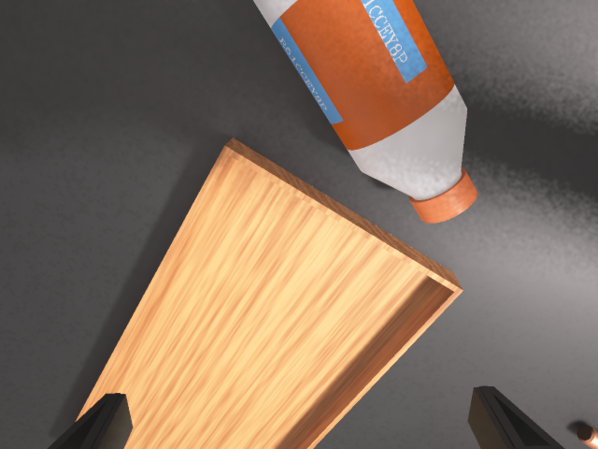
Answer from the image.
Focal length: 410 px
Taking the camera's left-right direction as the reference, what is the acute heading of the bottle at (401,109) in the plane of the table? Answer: 56 degrees
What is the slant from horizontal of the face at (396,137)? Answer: 11 degrees
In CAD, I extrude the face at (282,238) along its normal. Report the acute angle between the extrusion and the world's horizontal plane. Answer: 90 degrees
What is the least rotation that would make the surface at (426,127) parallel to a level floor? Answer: 12 degrees
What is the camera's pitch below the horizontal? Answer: 66 degrees
